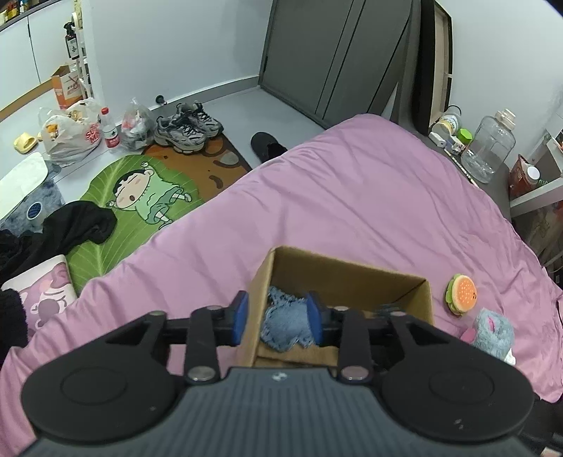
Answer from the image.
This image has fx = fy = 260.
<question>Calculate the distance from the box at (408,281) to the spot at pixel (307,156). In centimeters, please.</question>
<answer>26.9cm.</answer>
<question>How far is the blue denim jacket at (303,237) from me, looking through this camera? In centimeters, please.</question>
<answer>Not in frame.</answer>
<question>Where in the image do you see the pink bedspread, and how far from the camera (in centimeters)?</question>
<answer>(352,197), 38.3cm</answer>
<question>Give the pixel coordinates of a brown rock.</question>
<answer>No brown rock in this image.</answer>
